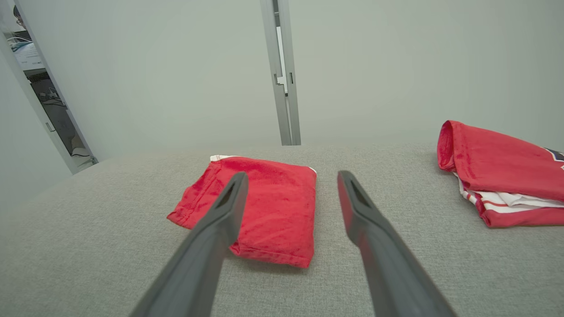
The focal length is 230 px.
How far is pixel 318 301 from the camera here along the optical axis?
0.679 feet

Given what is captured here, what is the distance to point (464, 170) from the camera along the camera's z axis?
317 millimetres

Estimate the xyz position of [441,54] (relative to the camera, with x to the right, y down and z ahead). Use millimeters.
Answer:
(460, -301, 639)

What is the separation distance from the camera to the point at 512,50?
595mm

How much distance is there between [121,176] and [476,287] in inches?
24.42

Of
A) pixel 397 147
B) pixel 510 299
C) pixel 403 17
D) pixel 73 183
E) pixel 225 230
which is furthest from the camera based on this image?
pixel 403 17

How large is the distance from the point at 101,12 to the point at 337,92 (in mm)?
889

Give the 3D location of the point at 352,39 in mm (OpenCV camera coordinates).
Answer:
(210, -355, 669)

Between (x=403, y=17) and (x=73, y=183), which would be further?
(x=403, y=17)

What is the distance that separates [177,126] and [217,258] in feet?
3.21

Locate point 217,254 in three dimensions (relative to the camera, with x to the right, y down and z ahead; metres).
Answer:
(-0.021, 0.031, 0.073)

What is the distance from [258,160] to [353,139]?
561 millimetres

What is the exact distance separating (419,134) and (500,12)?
38.3cm

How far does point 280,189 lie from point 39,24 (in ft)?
4.19

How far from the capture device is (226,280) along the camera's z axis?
236 millimetres

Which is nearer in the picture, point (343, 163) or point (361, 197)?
point (361, 197)

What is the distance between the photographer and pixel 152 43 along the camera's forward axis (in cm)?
80.0

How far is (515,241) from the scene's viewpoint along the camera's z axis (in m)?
0.23

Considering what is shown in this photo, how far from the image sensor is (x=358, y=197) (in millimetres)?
91

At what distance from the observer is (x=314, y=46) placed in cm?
70.0

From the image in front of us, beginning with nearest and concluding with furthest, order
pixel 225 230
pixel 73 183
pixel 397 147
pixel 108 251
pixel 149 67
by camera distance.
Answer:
pixel 225 230, pixel 108 251, pixel 397 147, pixel 73 183, pixel 149 67

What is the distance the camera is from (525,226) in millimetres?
241

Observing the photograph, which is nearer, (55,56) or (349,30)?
(349,30)
